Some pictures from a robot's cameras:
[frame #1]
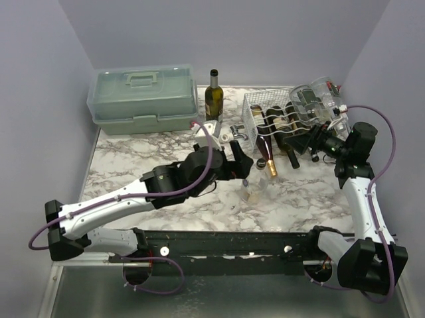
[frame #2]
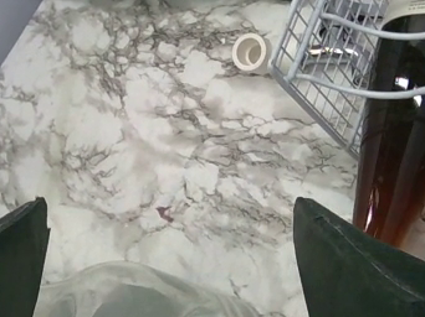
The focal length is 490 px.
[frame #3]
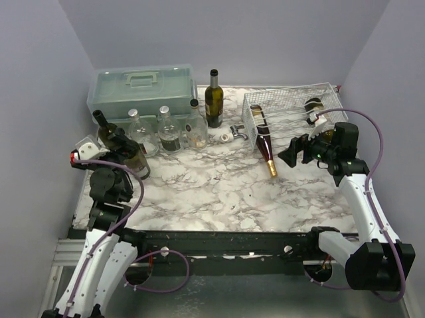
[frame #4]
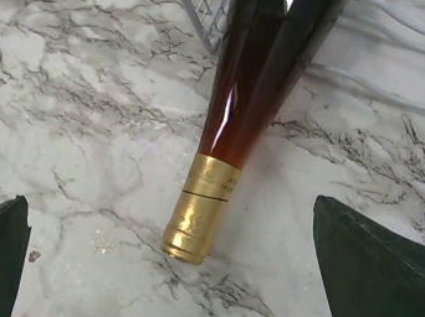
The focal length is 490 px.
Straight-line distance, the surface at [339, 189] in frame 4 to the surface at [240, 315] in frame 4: 10.2 centimetres.
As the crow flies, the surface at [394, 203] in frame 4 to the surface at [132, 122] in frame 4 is 18.5 centimetres.
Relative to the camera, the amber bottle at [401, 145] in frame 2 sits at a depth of 31.1 centimetres.
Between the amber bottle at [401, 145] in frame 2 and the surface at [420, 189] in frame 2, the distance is 3.0 centimetres.
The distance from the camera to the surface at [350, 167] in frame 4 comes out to 32.0 centimetres.
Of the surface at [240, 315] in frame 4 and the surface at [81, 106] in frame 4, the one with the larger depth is the surface at [81, 106] in frame 4.
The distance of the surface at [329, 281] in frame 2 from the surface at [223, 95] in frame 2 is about 39.9 centimetres.
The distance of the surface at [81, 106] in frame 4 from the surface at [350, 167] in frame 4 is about 19.7 centimetres.
